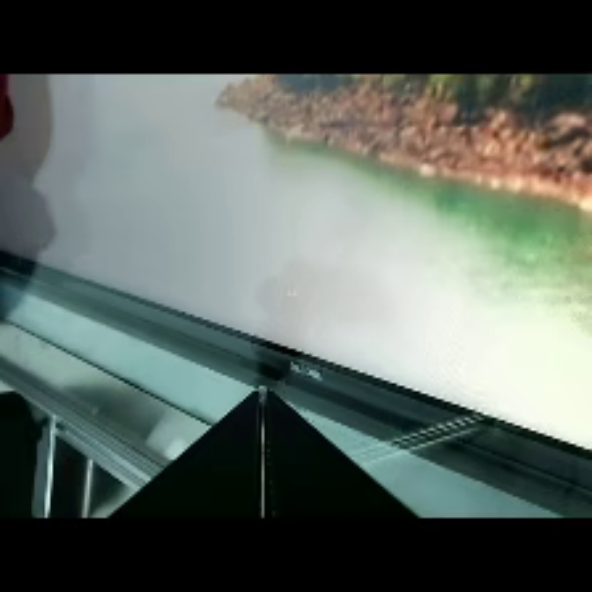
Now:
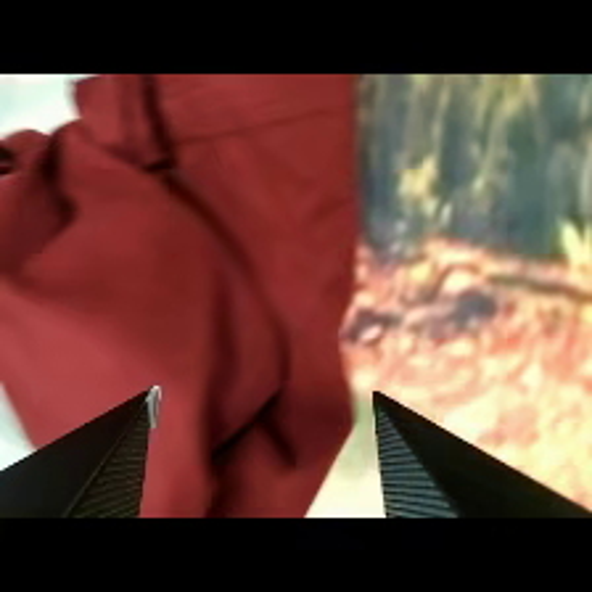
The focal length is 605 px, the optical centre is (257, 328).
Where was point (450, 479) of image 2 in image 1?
on the gripper
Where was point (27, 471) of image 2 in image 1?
on the gripper
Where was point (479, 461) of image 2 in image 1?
on the gripper
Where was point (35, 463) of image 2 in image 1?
on the gripper
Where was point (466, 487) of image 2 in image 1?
on the gripper
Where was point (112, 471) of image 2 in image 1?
on the gripper
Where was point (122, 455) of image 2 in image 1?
on the gripper
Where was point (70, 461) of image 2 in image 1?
on the gripper
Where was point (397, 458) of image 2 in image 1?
on the gripper
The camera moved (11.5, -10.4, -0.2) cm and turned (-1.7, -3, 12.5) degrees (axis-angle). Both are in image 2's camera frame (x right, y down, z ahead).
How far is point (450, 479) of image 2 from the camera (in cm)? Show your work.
In image 1: it moves with the camera, so can't triangulate
Estimated depth ~ 14.2 cm
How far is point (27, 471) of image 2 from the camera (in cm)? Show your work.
In image 1: it moves with the camera, so can't triangulate
Estimated depth ~ 14.1 cm
